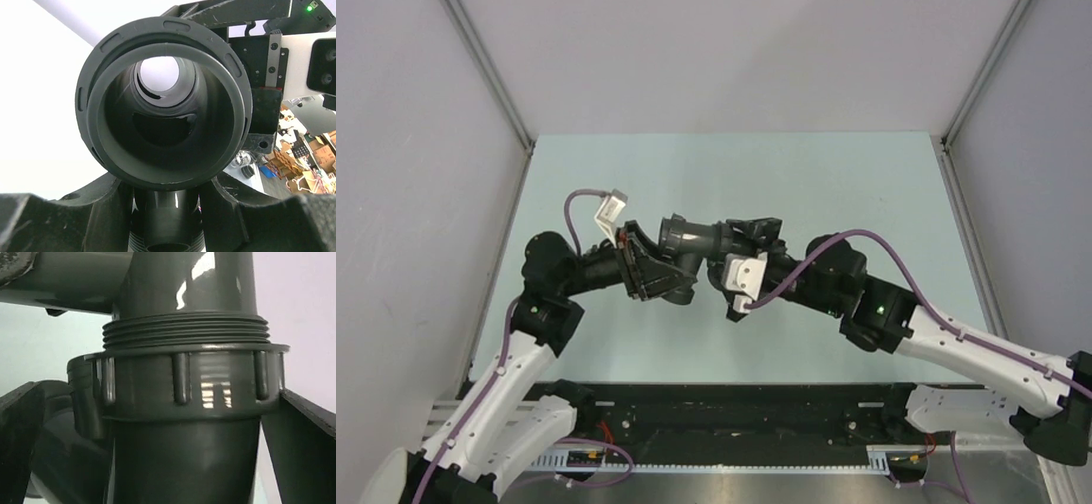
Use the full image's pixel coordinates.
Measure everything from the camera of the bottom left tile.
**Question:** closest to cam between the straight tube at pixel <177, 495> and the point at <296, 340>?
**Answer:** The straight tube at pixel <177, 495>

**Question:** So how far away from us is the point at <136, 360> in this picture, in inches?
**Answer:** ~4.1 in

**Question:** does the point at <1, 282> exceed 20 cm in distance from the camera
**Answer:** No

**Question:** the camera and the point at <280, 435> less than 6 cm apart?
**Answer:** No

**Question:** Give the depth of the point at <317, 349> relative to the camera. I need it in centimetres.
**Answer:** ~68.9 cm

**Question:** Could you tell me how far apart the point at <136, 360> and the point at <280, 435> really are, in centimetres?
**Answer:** ~5.9 cm

